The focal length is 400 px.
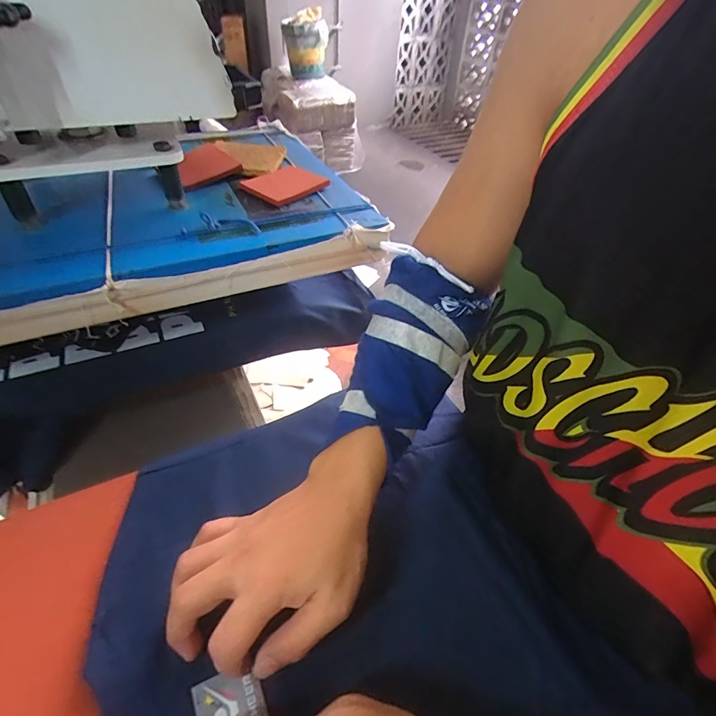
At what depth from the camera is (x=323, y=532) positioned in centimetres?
26.7

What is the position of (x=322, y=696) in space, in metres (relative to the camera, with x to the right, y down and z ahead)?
(-0.023, 0.219, 0.260)

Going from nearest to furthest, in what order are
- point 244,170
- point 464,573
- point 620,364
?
1. point 620,364
2. point 464,573
3. point 244,170

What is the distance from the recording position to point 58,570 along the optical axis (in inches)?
12.04

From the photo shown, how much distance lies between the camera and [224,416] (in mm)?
540

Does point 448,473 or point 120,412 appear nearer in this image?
point 448,473

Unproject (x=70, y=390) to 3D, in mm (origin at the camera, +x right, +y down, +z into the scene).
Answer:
(-326, 37, 457)

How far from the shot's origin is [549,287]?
0.727 ft

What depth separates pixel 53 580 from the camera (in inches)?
11.84

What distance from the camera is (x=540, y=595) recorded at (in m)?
0.329

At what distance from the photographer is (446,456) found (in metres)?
0.401

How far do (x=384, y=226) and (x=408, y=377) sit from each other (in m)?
0.249

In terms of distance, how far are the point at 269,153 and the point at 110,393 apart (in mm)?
411

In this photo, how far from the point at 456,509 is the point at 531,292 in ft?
0.728

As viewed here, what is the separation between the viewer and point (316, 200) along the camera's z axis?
52.4 centimetres

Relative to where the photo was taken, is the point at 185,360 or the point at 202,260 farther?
the point at 185,360

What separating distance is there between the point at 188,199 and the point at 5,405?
305 mm

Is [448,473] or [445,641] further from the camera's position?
[448,473]

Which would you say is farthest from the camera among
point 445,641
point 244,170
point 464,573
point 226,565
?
point 244,170

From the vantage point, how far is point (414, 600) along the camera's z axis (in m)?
0.306

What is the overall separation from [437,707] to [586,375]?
227mm

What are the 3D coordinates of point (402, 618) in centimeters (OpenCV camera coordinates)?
(3.3, 19.2, 29.6)

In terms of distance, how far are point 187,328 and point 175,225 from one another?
0.131m
